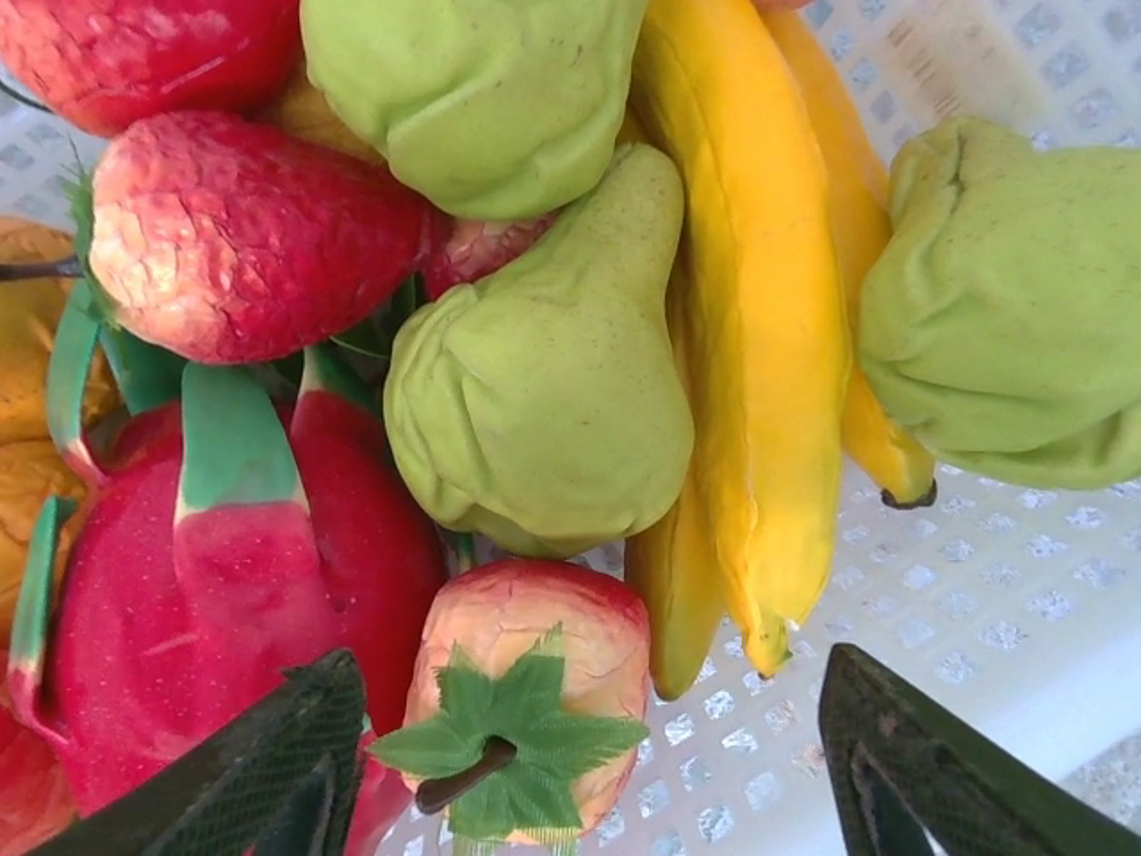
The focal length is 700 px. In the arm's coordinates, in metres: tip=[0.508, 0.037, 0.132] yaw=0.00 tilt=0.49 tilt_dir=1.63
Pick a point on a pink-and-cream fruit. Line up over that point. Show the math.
Pink-and-cream fruit: at (521, 735)
Going straight down, the gripper lands at: (596, 630)
Gap right in the image ≈ -0.012 m
Gap up in the image ≈ -0.015 m
Image right, in the arm's axes = (cos(yaw), sin(yaw)) = (cos(0.00), sin(0.00)) = (1.000, 0.000)
Image up, in the arm's axes = (-sin(yaw), cos(yaw)) = (0.000, 1.000)
Move = gap right × image right + gap up × image up = -0.012 × (1.000, 0.000) + (-0.015) × (0.000, 1.000) = (-0.012, -0.015) m
New position = tip + move = (0.508, 0.037) + (-0.012, -0.015) = (0.496, 0.022) m
Distance to move = √((-0.012)² + (-0.015)²) = 0.019 m
Already lined up (within 0.02 m)? 0.019 < 0.02, so yes
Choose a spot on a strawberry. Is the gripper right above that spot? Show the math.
Strawberry: at (113, 63)
Going straight down, the gripper lands at: (596, 630)
Gap right in the image ≈ -0.095 m
Gap up in the image ≈ 0.108 m
Image right, in the arm's axes = (cos(yaw), sin(yaw)) = (cos(0.00), sin(0.00)) = (1.000, 0.000)
Image up, in the arm's axes = (-sin(yaw), cos(yaw)) = (0.000, 1.000)
Move = gap right × image right + gap up × image up = -0.095 × (1.000, 0.000) + 0.108 × (0.000, 1.000) = (-0.095, 0.108) m
New position = tip + move = (0.508, 0.037) + (-0.095, 0.108) = (0.413, 0.145) m
Distance to move = √((-0.095)² + 0.108²) = 0.144 m
Lined up (within 0.02 m)? 0.144 ≥ 0.02, so no
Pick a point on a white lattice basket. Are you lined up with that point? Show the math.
White lattice basket: at (995, 596)
Going straight down, the gripper lands at: (596, 630)
Gap right in the image ≈ 0.079 m
Gap up in the image ≈ 0.003 m
Image right, in the arm's axes = (cos(yaw), sin(yaw)) = (cos(0.00), sin(0.00)) = (1.000, 0.000)
Image up, in the arm's axes = (-sin(yaw), cos(yaw)) = (0.000, 1.000)
Move = gap right × image right + gap up × image up = 0.079 × (1.000, 0.000) + 0.003 × (0.000, 1.000) = (0.079, 0.003) m
New position = tip + move = (0.508, 0.037) + (0.079, 0.003) = (0.587, 0.040) m
Distance to move = √(0.079² + 0.003²) = 0.079 m
Lined up (within 0.02 m)? 0.079 ≥ 0.02, so no
